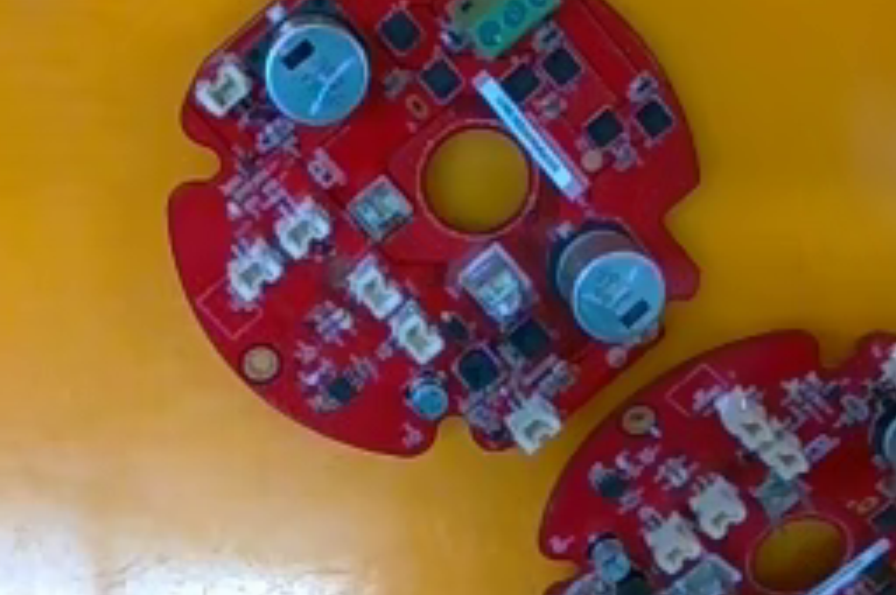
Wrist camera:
> Does the circuit board located at (316, 253) fit in 70 mm of space side to side? (yes/no)
No.
